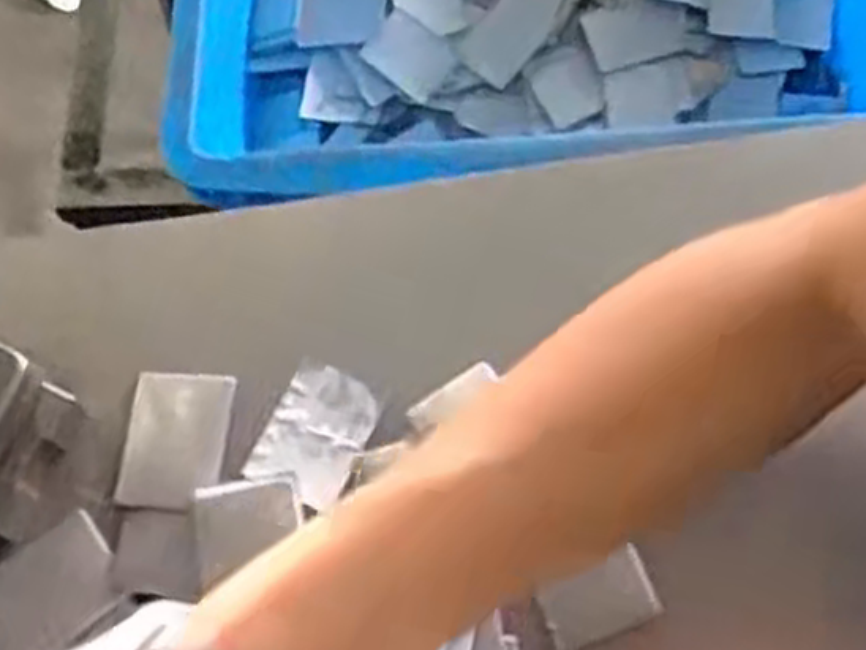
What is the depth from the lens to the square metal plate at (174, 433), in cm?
42.8
